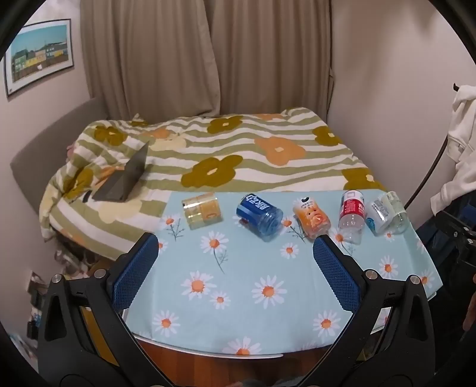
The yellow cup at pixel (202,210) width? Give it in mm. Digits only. 80
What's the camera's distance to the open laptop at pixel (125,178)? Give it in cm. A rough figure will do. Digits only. 70
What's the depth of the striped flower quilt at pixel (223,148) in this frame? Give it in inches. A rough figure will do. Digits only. 40
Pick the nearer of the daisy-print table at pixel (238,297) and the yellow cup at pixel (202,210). daisy-print table
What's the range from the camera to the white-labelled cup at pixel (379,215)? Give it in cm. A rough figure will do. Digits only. 34
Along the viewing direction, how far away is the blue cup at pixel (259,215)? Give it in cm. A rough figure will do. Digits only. 37
